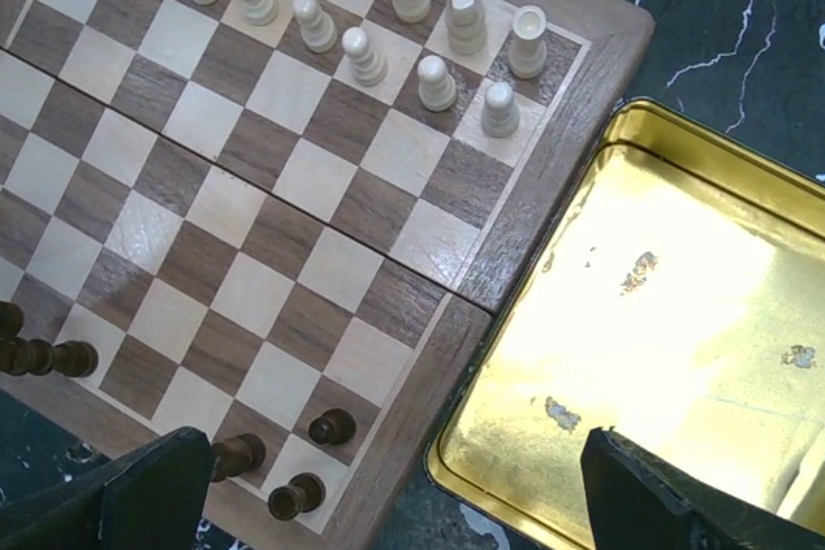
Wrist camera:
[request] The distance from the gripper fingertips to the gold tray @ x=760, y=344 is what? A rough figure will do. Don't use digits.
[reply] eight inches
